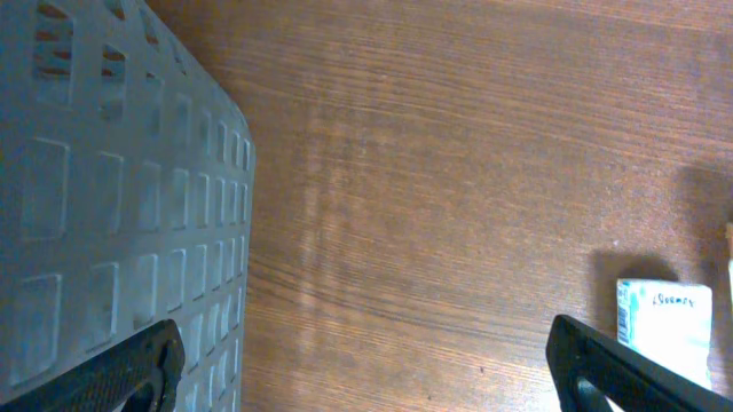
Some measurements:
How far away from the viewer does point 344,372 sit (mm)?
It's about 304 mm away.
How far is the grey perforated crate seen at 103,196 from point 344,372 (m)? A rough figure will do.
approx 0.24 m
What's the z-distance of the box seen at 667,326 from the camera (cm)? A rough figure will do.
It's about 25 cm away.
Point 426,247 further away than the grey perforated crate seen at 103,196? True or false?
True
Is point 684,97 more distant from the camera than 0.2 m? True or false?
True
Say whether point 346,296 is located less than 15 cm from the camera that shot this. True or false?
False
